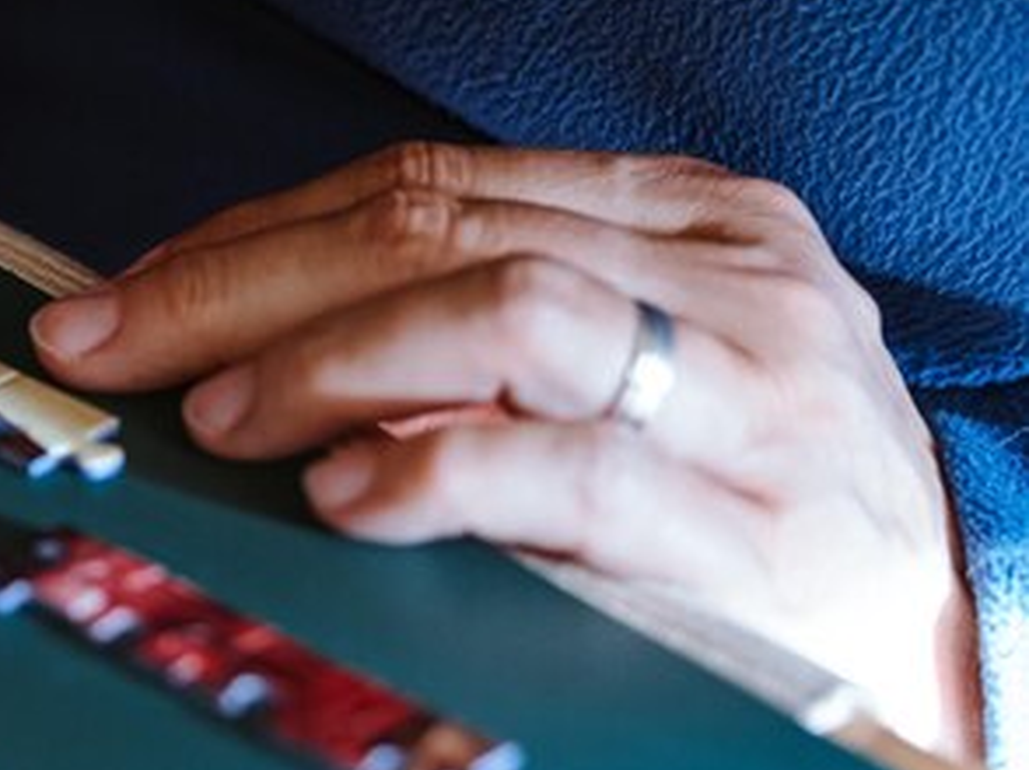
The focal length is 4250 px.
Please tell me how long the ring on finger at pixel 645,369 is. 1.9 centimeters.
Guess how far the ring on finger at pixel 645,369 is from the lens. 65.6 centimeters.
